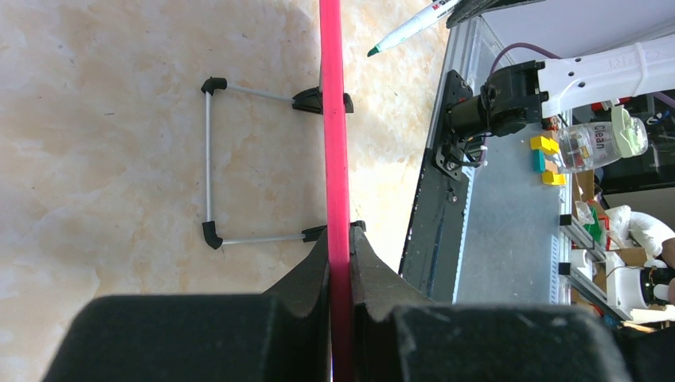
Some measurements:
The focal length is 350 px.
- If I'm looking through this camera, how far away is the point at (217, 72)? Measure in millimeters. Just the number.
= 334
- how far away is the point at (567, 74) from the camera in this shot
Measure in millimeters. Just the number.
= 439
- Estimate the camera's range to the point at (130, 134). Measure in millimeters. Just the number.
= 278
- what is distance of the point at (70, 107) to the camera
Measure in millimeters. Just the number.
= 254
